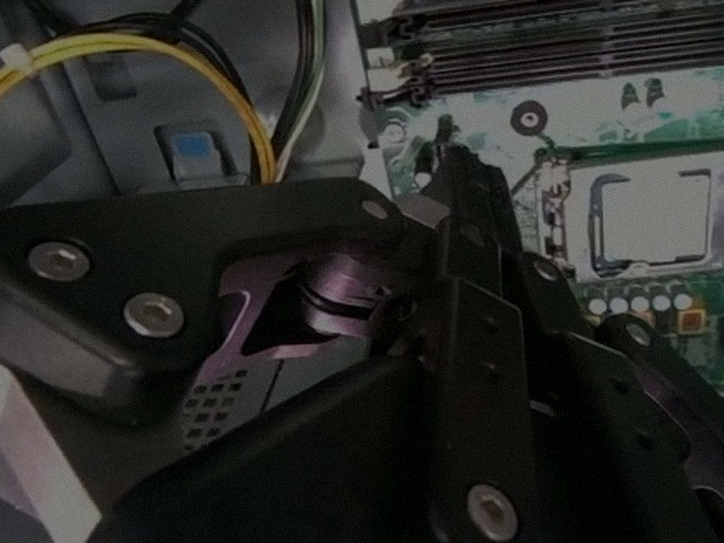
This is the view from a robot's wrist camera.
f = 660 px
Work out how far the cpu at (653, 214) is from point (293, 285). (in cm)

Around 14.3 centimeters

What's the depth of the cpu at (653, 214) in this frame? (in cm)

Around 20.6 centimeters

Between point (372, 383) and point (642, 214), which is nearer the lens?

Point (372, 383)

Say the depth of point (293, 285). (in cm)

Around 11.3 centimeters

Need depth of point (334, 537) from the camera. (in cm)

Around 6.4 centimeters

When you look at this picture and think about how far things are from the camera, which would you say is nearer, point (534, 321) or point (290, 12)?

Point (534, 321)

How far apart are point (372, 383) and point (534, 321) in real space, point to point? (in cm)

Around 3.8 centimeters

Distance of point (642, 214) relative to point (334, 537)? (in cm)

Around 17.7 centimeters

